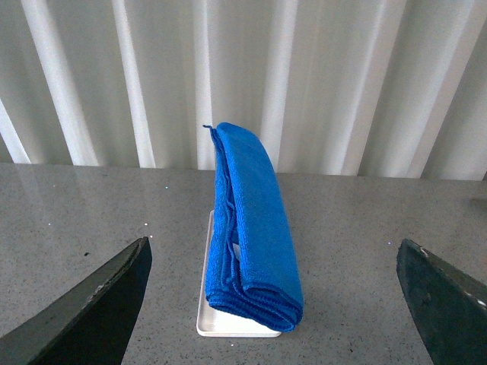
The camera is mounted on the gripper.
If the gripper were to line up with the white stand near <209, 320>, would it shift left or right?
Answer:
left
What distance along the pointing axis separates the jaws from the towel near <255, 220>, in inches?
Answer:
7.5
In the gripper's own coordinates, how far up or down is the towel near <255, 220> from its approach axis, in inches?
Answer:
down 5.0
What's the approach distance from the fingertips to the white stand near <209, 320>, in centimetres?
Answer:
16.9
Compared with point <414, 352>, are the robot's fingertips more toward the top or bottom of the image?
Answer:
top
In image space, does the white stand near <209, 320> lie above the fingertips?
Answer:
no
